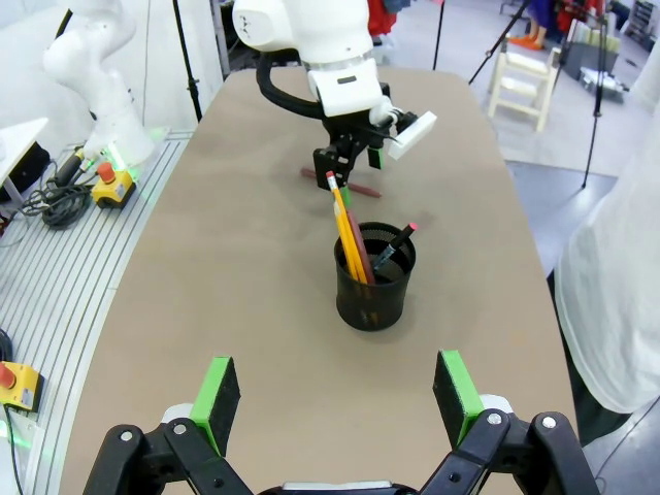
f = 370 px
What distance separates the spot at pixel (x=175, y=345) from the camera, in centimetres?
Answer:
approx. 42.4 centimetres
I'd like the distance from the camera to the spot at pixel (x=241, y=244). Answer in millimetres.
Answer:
approx. 519 millimetres
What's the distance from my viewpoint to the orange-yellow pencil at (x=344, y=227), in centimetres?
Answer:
approx. 38.0 centimetres
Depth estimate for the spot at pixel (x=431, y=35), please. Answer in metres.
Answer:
approx. 3.455 metres
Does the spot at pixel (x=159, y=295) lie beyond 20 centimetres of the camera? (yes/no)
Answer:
yes
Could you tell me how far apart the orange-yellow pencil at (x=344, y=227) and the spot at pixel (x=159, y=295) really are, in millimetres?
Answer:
approx. 275 millimetres
